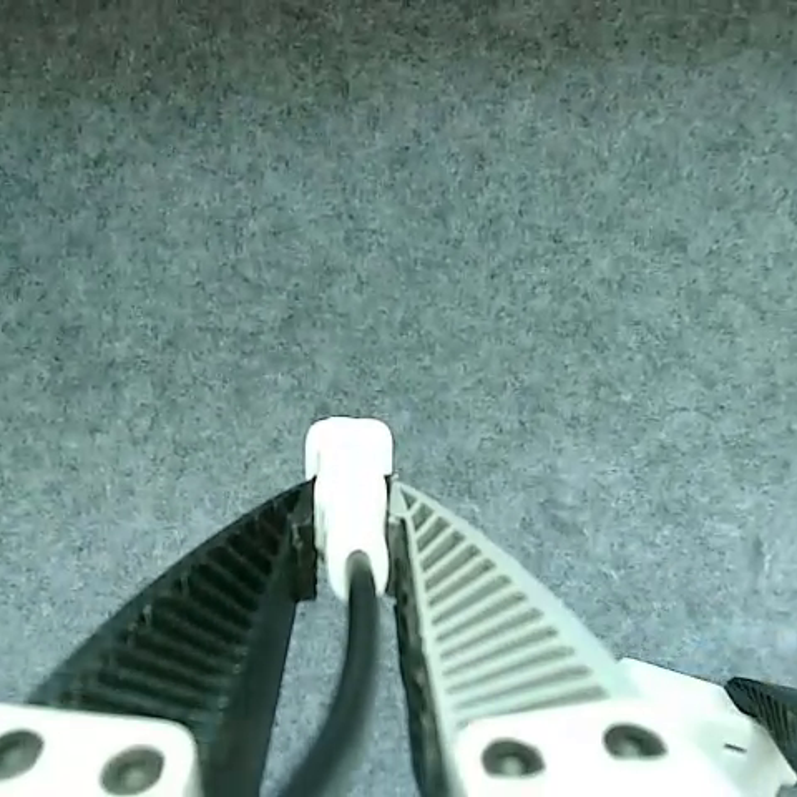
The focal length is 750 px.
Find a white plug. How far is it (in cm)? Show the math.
Pixel: (349, 475)
Opposite edges: (314, 508), (387, 508)
Apparent size = 387 - 314 = 73 px
Real size ~ 1.2 cm
Distance from the camera = focal length * real size / apparent size = 750 * 1.2 / 73 = 12.3 cm
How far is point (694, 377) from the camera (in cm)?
23.0
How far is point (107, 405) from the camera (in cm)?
23.5
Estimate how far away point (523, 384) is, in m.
0.231
